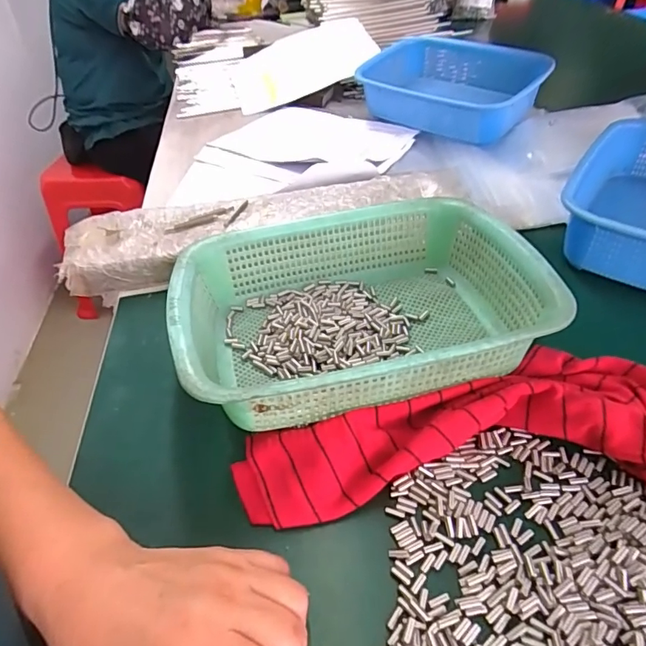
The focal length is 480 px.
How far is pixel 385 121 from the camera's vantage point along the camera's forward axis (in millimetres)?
828

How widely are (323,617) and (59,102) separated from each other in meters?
1.61

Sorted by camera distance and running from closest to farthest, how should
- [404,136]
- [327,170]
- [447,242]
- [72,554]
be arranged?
[72,554] → [447,242] → [327,170] → [404,136]

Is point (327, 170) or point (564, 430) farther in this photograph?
point (327, 170)

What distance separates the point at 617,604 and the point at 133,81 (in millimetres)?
1394

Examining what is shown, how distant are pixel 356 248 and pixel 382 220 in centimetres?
3.8

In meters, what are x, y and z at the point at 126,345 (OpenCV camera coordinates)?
(-0.187, 0.022, 0.454)

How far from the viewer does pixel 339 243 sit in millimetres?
488

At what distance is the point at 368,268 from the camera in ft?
1.67

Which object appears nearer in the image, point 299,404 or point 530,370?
point 299,404

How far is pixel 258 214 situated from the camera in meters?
0.56

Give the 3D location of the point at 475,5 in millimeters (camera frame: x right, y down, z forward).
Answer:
(434, -908, 1361)

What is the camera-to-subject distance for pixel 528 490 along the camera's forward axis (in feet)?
1.08

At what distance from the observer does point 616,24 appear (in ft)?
4.30

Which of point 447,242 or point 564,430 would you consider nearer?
point 564,430

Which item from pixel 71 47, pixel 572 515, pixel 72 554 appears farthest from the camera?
pixel 71 47

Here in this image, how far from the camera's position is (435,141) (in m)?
0.78

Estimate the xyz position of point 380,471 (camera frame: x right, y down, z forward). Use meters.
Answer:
(0.040, 0.103, 0.331)

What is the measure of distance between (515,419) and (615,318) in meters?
0.24

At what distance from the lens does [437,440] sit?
34.0 centimetres

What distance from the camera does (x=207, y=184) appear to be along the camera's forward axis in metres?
0.73

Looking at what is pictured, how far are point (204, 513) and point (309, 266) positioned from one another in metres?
0.26

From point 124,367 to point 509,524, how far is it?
338 millimetres
